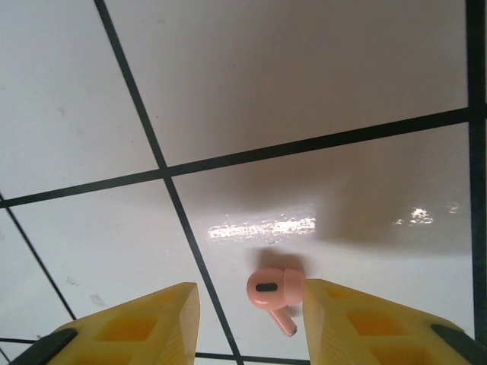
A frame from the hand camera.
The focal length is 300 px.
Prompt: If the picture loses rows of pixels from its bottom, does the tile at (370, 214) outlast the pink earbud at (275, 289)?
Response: yes

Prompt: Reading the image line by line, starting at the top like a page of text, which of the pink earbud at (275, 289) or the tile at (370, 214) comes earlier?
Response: the tile

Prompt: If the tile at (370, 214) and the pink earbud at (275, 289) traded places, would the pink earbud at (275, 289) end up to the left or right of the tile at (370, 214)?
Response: right

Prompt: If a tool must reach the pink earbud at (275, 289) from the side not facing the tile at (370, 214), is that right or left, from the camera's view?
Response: left

